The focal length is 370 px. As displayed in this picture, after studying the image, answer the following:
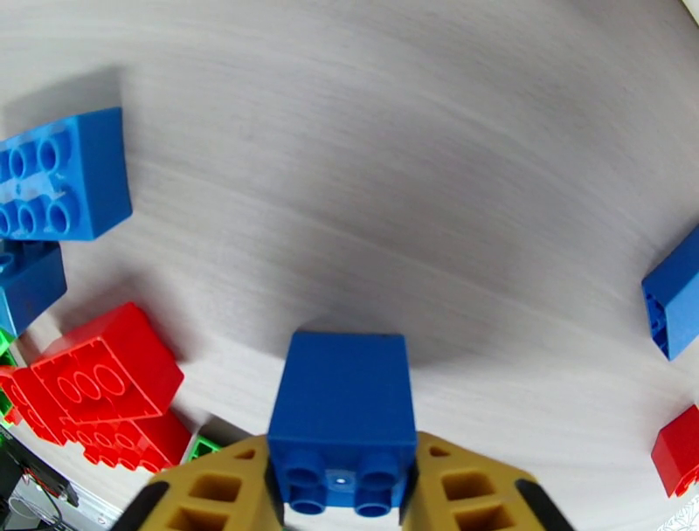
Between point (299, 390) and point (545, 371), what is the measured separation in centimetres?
8.1

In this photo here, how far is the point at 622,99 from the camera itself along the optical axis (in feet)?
0.215

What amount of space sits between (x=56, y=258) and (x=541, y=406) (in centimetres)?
17.9

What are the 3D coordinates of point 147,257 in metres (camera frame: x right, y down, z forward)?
(-0.058, -0.003, 0.096)

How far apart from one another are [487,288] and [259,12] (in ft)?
0.293

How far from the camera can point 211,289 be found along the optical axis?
9.9 cm

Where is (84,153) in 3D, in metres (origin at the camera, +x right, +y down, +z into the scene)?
(-0.061, -0.027, 0.065)

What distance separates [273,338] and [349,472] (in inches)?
1.93

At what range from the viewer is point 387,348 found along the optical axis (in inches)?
3.71

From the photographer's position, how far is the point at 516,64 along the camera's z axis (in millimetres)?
67

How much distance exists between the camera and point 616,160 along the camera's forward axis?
0.241 feet

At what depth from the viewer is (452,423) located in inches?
4.61

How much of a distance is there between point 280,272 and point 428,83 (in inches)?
2.31

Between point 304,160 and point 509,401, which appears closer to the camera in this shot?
point 304,160

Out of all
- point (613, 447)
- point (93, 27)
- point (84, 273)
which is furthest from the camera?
point (613, 447)

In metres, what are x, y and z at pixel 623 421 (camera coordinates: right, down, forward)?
(0.126, 0.070, 0.119)

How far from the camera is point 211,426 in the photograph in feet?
0.419

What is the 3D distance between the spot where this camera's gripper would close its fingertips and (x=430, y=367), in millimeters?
34

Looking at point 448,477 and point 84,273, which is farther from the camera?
point 84,273

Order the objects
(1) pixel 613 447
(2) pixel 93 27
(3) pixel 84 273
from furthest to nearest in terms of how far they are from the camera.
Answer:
1. (1) pixel 613 447
2. (3) pixel 84 273
3. (2) pixel 93 27

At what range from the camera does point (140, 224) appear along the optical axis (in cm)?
9.1

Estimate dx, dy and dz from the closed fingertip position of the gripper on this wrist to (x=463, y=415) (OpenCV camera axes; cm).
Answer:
(3.7, 0.1, 2.5)

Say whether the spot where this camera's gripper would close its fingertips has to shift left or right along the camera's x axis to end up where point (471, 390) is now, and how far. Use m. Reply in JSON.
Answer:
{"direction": "right", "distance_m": 0.037}

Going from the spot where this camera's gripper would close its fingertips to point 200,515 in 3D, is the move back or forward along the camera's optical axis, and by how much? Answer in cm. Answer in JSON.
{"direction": "back", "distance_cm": 3.5}

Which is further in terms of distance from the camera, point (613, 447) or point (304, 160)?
point (613, 447)

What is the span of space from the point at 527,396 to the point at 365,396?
7.0 centimetres

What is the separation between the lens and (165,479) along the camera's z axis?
0.061 metres
